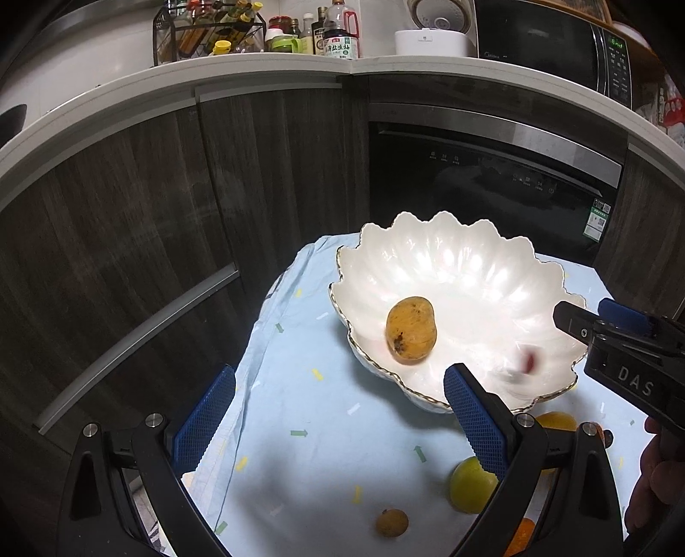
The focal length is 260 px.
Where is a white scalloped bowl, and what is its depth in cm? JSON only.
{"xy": [493, 296], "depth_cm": 29.7}
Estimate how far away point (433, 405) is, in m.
0.143
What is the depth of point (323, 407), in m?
0.211
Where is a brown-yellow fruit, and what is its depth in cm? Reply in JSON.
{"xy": [410, 325], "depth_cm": 22.3}
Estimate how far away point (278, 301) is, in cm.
30.1
